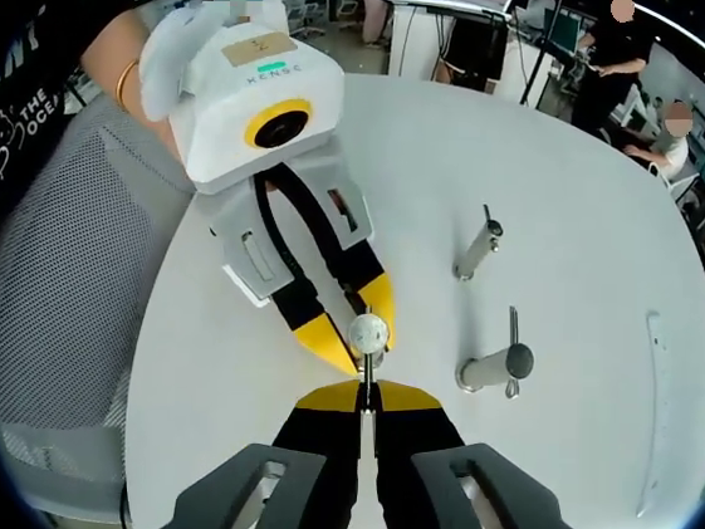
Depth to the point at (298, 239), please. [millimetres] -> Depth: 221mm.
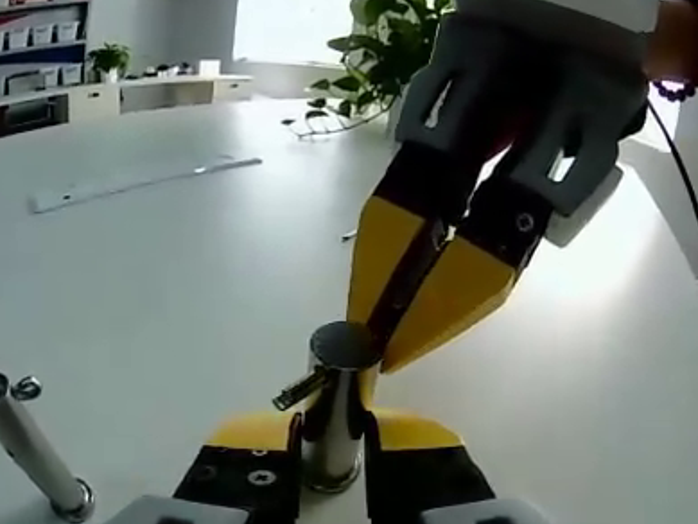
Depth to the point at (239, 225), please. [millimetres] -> Depth: 300mm.
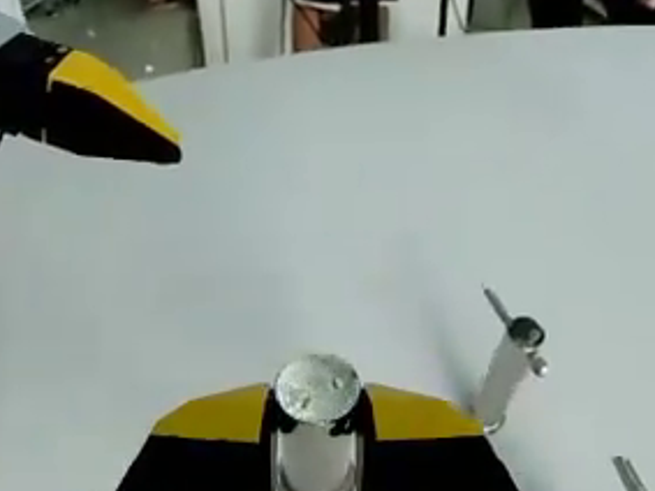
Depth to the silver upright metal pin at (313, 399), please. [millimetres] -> Depth: 111mm.
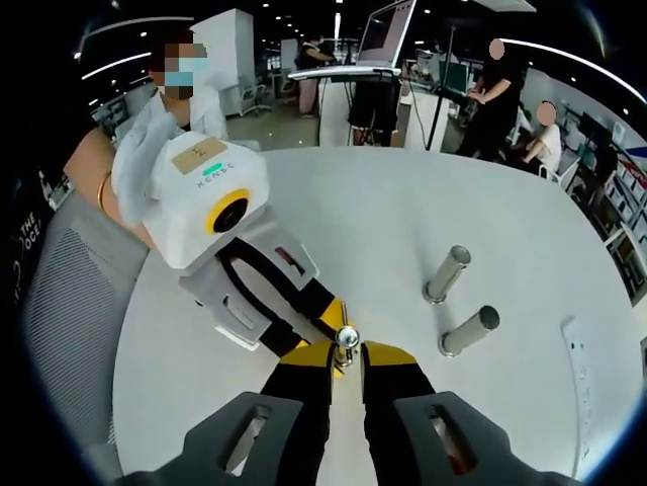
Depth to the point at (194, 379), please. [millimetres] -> Depth: 132mm.
